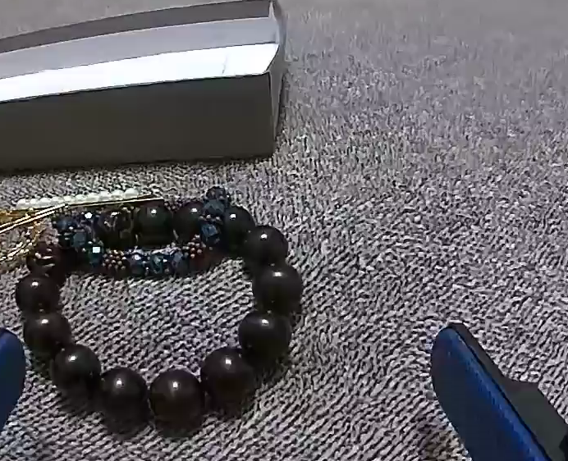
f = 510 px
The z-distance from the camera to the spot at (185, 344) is 6 inches.
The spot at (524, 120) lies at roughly 9 inches from the camera.
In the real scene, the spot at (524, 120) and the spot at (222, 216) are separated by 7 inches, point to point.
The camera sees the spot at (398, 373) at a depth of 5 inches.
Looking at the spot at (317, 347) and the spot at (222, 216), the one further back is the spot at (222, 216).
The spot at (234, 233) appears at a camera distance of 6 inches.
